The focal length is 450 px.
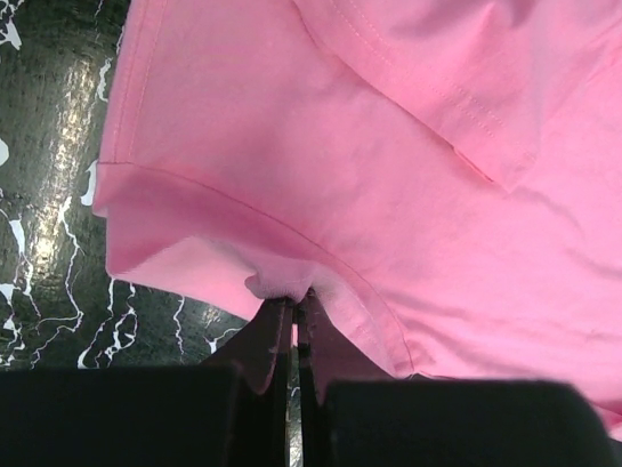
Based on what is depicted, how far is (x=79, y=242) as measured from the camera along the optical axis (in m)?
0.21

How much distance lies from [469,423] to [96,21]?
207 millimetres

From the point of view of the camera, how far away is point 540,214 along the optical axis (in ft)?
0.85

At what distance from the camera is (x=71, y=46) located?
18.3cm

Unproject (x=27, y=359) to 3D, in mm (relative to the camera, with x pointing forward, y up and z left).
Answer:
(230, -67, 151)

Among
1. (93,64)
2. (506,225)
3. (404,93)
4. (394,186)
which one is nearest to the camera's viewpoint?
(93,64)

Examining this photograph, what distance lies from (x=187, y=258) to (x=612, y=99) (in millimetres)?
238

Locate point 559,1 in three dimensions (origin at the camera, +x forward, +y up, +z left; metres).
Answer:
(0.210, 0.108, -0.116)

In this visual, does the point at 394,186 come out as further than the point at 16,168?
Yes

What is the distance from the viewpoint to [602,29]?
221 millimetres

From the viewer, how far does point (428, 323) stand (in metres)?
0.27

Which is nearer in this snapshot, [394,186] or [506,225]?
[394,186]

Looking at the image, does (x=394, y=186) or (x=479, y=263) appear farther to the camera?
(x=479, y=263)

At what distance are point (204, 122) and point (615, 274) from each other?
276 mm

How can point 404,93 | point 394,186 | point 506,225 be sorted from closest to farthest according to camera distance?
point 404,93 < point 394,186 < point 506,225

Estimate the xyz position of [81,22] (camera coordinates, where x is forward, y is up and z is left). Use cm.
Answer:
(18.1, 8.7, 9.4)

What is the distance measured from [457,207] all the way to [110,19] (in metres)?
0.19

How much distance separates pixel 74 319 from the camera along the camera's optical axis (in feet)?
0.75

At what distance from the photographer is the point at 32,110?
0.19 m

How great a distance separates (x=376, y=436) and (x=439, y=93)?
20.3 cm

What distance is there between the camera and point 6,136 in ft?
0.62

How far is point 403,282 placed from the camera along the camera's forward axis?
25.7cm

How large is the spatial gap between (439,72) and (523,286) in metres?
0.15
